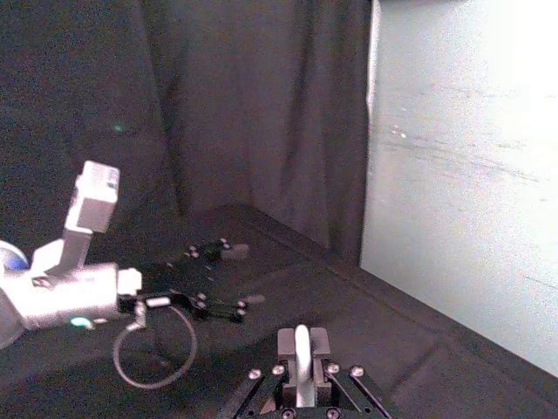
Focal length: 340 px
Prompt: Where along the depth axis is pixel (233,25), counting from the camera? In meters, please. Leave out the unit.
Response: 0.715

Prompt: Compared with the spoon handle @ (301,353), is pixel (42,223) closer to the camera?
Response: no

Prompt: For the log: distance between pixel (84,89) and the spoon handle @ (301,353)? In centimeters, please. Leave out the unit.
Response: 68.4

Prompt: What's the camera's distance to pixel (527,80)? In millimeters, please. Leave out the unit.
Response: 587

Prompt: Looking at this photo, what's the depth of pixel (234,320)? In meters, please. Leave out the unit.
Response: 0.367

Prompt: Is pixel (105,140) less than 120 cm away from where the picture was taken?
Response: yes

